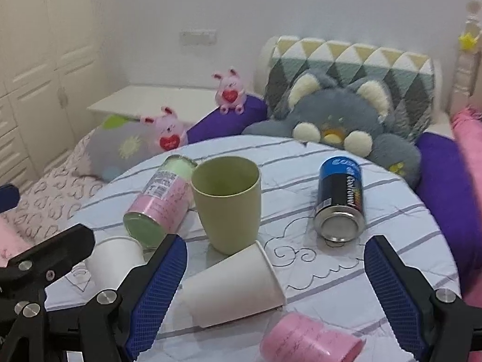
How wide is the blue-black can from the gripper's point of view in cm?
~5.7 centimeters.
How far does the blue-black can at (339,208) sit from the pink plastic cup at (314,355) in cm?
~17.7 centimeters.
